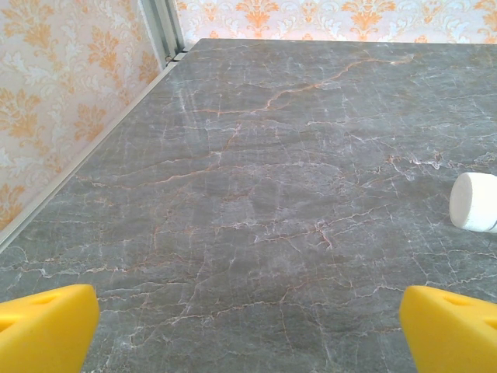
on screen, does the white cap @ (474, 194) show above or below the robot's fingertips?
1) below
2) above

2

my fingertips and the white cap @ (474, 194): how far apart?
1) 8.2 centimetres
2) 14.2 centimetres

2

